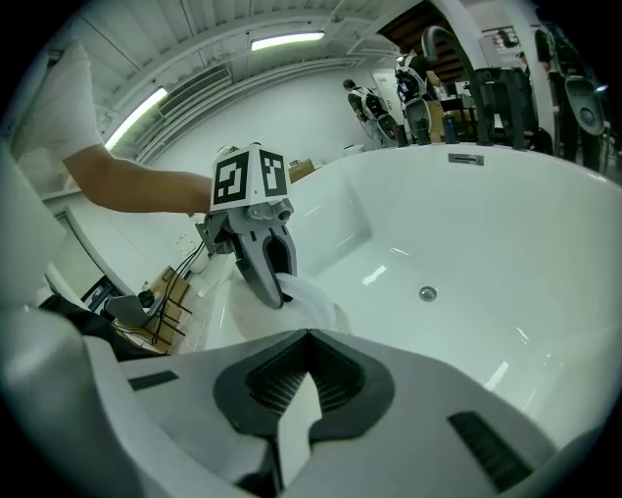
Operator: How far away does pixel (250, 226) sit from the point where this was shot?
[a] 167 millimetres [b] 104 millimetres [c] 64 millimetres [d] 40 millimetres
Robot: [a]
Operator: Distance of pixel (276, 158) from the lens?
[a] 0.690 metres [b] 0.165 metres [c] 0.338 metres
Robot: [b]
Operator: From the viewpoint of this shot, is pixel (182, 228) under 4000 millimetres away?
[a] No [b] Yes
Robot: [b]
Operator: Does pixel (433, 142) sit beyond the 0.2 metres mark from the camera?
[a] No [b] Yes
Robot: [b]
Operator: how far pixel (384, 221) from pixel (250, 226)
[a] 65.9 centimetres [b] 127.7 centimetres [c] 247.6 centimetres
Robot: [a]
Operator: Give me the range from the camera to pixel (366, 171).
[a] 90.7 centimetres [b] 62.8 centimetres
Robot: [b]
